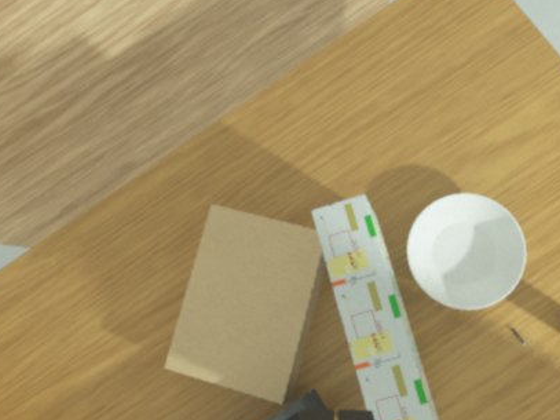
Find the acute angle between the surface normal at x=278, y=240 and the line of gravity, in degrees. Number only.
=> 0
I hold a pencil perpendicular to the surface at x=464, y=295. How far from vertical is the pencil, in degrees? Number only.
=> 51
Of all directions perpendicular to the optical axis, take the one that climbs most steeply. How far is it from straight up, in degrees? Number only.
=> 74
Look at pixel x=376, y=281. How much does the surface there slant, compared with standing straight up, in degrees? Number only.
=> 90
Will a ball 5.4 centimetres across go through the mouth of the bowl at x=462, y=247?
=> Yes
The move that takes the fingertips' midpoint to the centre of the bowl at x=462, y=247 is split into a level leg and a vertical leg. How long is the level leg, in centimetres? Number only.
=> 10.8
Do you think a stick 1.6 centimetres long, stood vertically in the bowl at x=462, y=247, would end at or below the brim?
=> Yes
